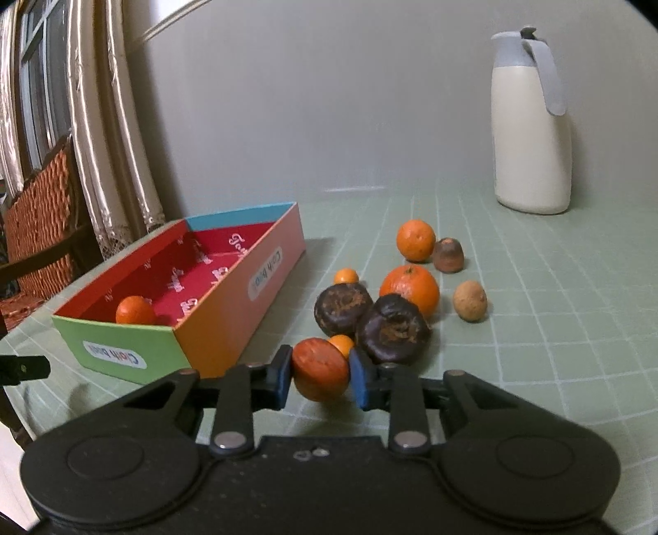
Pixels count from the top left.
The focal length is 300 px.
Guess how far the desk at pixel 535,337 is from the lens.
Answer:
The depth is 16.9 cm.
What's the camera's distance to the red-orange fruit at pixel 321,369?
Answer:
Roughly 12.1 cm.
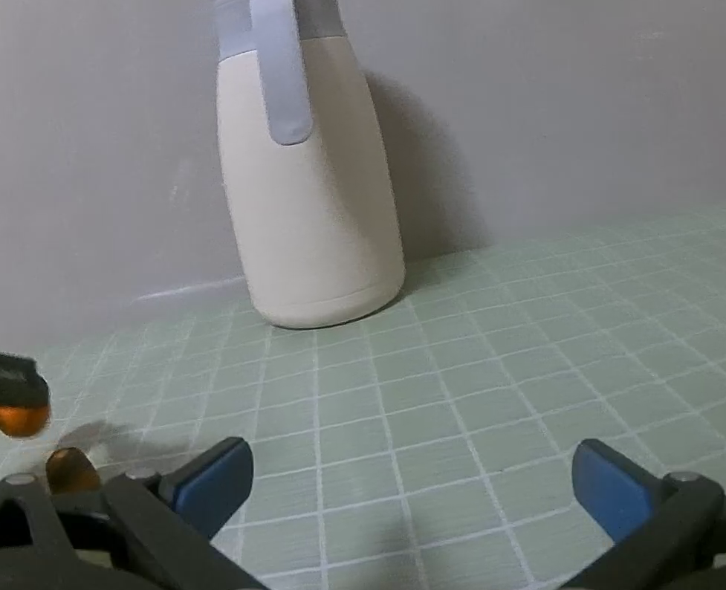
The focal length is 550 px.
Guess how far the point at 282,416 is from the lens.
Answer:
The depth is 31.6 cm.
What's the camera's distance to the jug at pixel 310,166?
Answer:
Roughly 37.6 cm.
